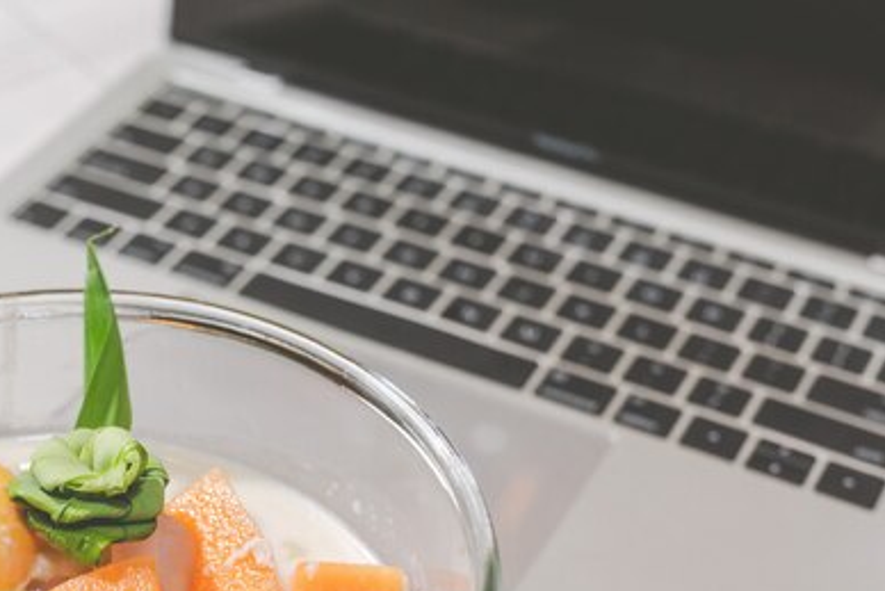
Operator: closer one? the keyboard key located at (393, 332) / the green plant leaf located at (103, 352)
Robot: The green plant leaf.
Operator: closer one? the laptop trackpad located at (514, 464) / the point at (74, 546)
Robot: The point at (74, 546).
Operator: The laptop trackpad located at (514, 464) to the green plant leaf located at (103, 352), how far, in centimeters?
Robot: About 13.7 cm.
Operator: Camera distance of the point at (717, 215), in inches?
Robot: About 29.6 in.
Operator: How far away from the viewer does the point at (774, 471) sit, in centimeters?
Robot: About 65.2 cm.
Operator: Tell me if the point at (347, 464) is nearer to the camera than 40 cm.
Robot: Nope.
